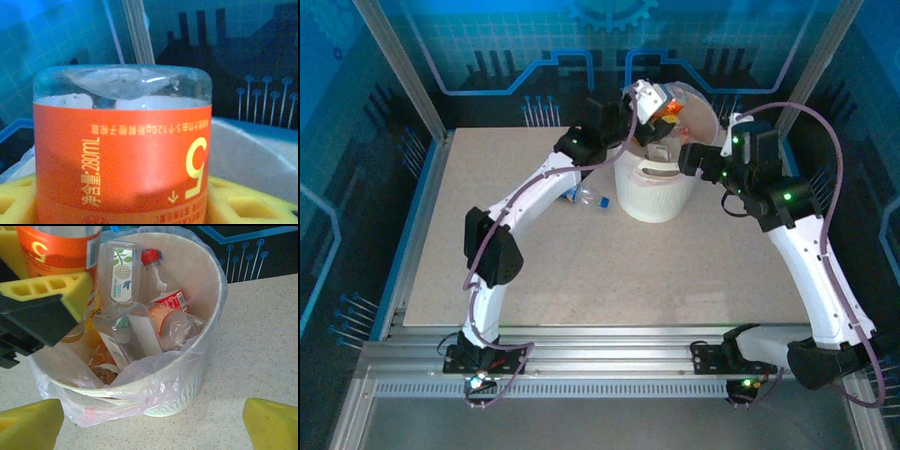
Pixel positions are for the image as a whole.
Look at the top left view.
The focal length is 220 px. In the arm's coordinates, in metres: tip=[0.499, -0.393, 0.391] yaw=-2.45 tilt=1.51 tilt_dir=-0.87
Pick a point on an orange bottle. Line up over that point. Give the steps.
Orange bottle: at (121, 155)
Where the gripper would land: (121, 185)
Offset right in the image ≈ 0.010 m
Offset up in the image ≈ -0.021 m, ignoring height (the point only appears above the landing spot because of the viewpoint)
Image right, in the arm's axes = (cos(yaw), sin(yaw)) = (cos(-2.45), sin(-2.45)) = (-0.770, -0.638)
Image up, in the arm's axes = (-sin(yaw), cos(yaw)) = (0.638, -0.770)
Move = offset right · image right + offset up · image up = 0.010 · (-0.770, -0.638) + (-0.021) · (0.638, -0.770) = (-0.021, 0.010) m
New position = tip + move = (0.499, -0.393) + (-0.021, 0.010) = (0.478, -0.383) m
Distance to move = √((-0.021)² + 0.010²) = 0.023 m
Lined up before the move (within 0.02 m)? 0.023 ≥ 0.02, so no
